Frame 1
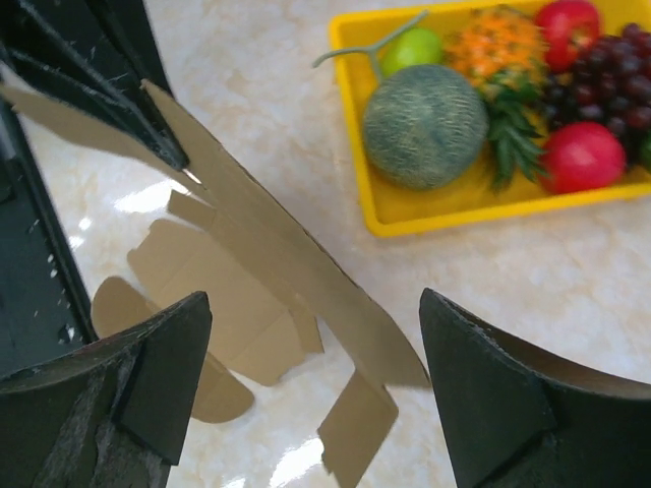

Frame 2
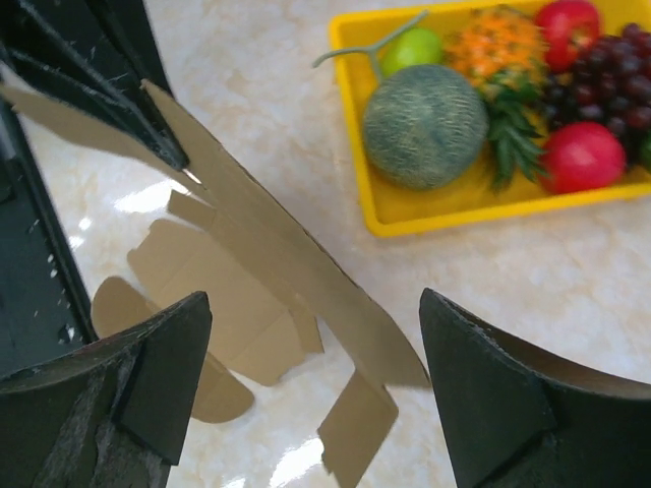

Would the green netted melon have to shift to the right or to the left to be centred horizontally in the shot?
left
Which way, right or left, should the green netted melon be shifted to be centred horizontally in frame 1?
left
